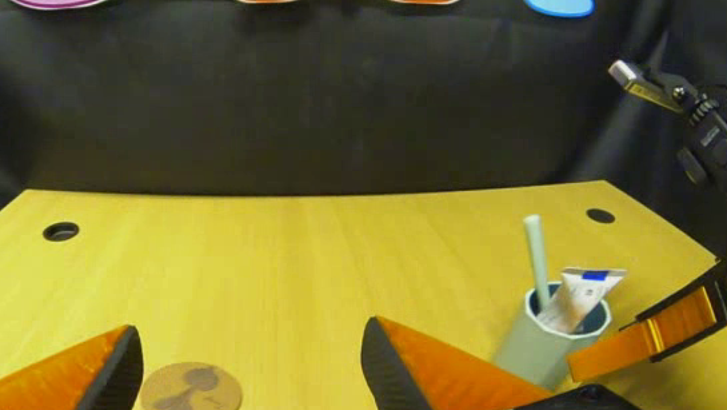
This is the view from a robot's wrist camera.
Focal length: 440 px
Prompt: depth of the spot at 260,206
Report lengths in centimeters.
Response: Approximately 63.4 cm

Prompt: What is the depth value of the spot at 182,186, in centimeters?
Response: Approximately 62.1 cm

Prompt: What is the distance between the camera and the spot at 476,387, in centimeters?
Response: Approximately 10.7 cm

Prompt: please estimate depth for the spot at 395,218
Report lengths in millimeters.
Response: Approximately 654 mm

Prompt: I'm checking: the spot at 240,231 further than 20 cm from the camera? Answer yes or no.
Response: Yes

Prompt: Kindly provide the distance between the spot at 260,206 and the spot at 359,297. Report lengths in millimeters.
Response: Approximately 252 mm

